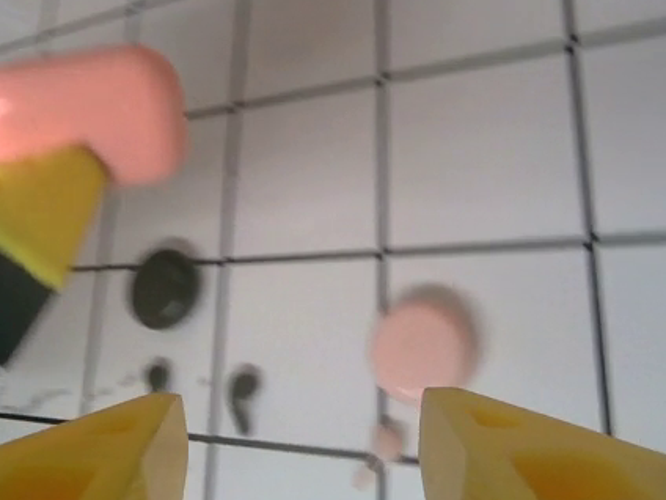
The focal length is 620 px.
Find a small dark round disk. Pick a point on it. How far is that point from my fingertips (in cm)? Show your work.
Where the fingertips would meet: at (302, 422), depth: about 9.3 cm
Small dark round disk: at (165, 288), depth: about 36.7 cm
Ahead = object depth - fingertip depth = 36.7 - 9.3 = 27.4 cm
Right of the fingertips: about -7.5 cm
Down from the fingertips: about 2.2 cm
Total distance = sqrt(ahead^2 + right^2 + down^2) = sqrt(27.4^2 + (-7.5)^2 + 2.2^2) = 28.5 cm
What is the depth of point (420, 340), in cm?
28.6
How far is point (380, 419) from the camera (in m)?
0.303
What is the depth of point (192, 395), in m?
0.358
